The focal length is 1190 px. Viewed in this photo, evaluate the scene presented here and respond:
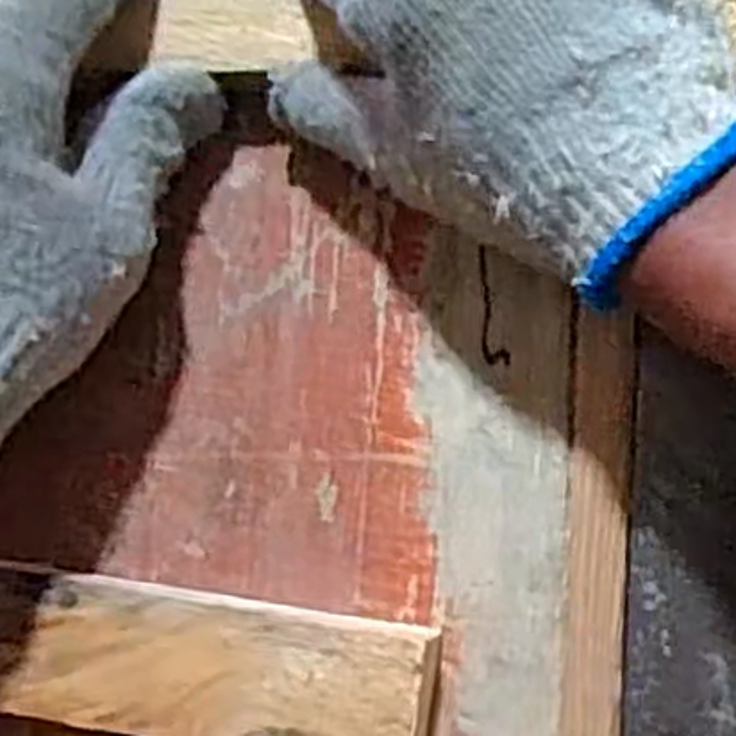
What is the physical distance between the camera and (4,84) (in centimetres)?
32.6

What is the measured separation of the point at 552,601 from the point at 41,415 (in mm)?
157

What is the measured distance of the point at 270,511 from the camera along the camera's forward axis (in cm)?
36.2

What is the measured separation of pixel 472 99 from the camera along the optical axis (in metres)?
0.286

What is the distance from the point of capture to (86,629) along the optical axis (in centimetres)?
35.2

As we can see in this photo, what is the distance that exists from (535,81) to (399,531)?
137 mm

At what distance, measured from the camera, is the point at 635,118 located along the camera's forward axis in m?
0.282

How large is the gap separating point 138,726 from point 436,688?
0.082 meters

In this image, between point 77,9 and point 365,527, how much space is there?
16.4cm

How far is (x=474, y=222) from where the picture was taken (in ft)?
0.996

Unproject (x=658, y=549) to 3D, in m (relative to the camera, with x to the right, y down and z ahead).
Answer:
(0.083, 0.052, 0.332)

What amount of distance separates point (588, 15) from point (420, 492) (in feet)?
0.471

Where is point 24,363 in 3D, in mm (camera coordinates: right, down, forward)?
(-87, -1, 328)

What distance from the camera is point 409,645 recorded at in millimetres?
327

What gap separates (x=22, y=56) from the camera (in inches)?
12.92

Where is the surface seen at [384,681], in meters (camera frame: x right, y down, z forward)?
(0.006, 0.084, 0.326)

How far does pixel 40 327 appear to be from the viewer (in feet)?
1.079
